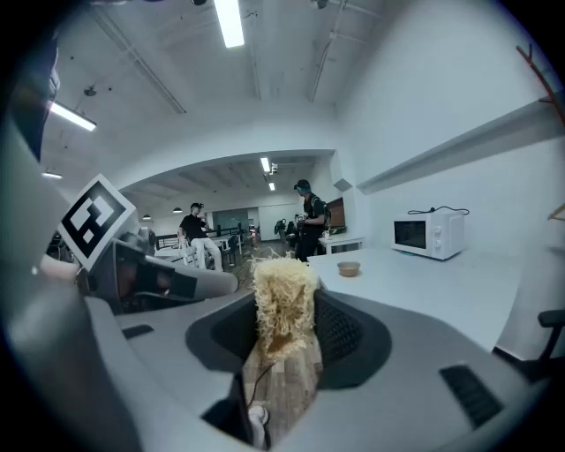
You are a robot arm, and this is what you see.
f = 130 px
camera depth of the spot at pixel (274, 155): 2.025 meters
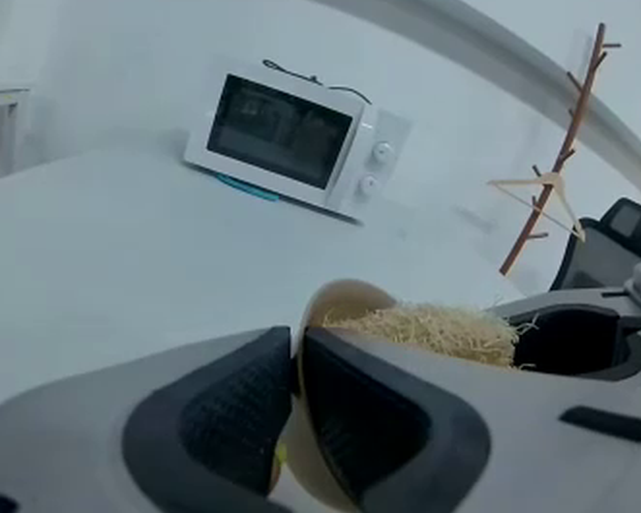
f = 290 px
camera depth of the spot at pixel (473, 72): 0.906 meters
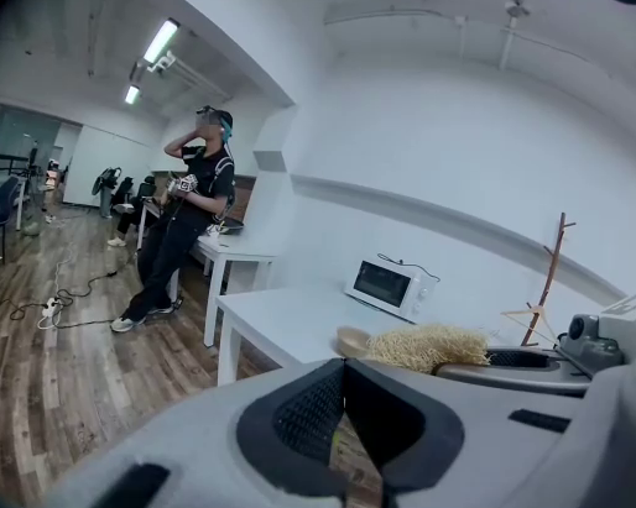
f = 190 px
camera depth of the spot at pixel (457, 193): 1.012 meters
